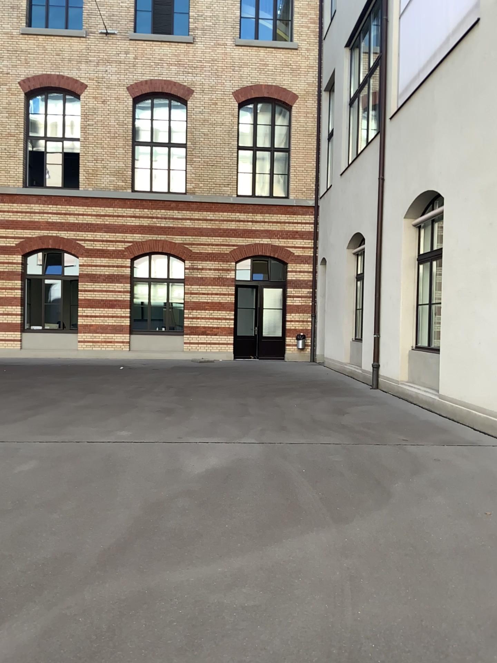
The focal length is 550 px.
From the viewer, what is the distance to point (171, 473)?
4613mm

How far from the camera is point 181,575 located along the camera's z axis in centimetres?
289

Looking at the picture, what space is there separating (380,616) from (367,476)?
7.06 ft

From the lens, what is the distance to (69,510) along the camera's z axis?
3.78 m

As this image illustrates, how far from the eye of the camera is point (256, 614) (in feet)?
8.32

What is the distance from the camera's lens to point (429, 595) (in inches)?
106

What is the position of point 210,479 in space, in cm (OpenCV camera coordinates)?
(-32, 122, 449)

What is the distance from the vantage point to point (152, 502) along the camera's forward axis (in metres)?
3.95

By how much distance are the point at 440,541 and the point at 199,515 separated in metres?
1.54

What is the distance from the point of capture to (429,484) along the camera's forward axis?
4.49 m

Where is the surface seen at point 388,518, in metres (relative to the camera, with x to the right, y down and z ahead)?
(0.93, 1.27, 3.72)

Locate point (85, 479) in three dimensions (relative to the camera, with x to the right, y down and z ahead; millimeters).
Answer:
(-1313, 1196, 4422)

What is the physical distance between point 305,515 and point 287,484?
2.15 ft

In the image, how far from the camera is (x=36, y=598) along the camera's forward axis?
2.64 meters

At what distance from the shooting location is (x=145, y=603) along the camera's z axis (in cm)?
261
